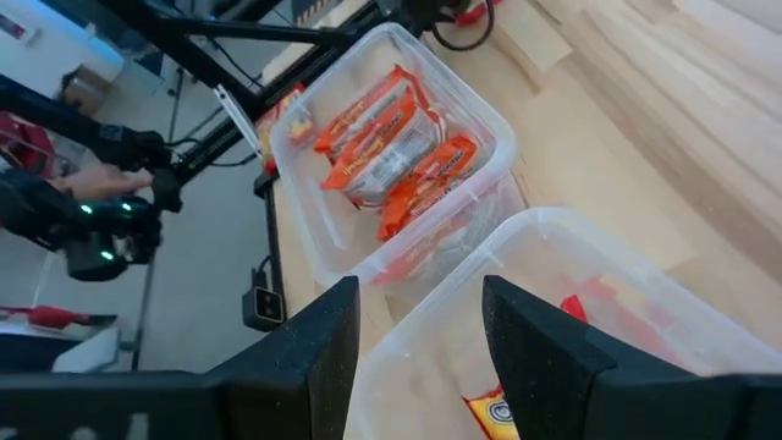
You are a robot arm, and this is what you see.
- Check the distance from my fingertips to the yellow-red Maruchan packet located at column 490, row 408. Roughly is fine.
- 26 centimeters
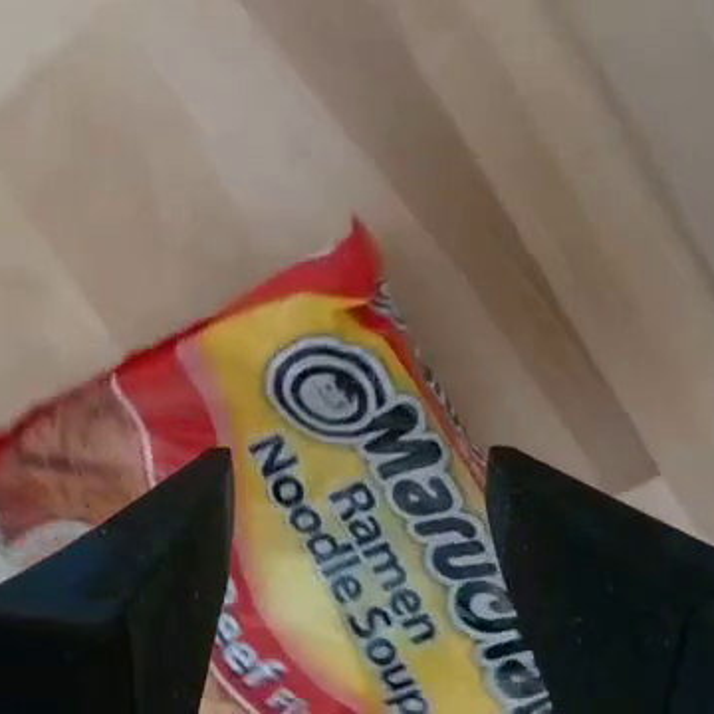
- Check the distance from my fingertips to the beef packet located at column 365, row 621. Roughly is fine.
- 3 centimeters
